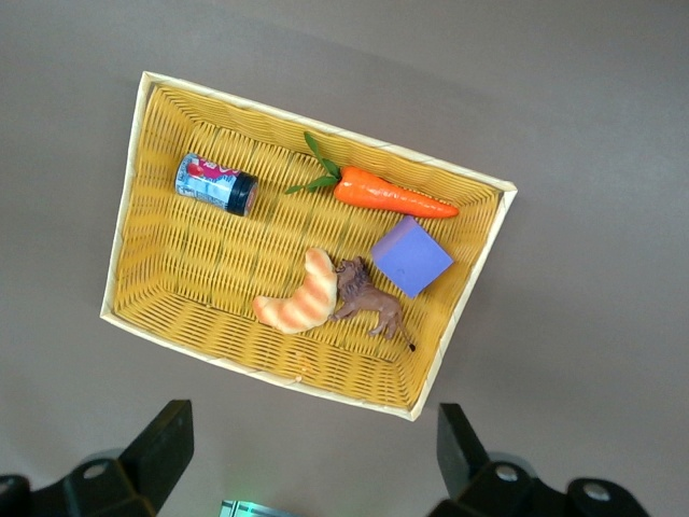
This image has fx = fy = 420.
The left-right offset of the yellow basket at pixel (214, 269) with respect to the end effector is 150 millimeters to the left.
The TCP, moving up or down in the tool frame to center on the yellow basket at pixel (214, 269), needs to go 7 millimeters up.
The yellow basket at pixel (214, 269) lies ahead of the gripper tips, along the gripper axis, by 356 millimeters.
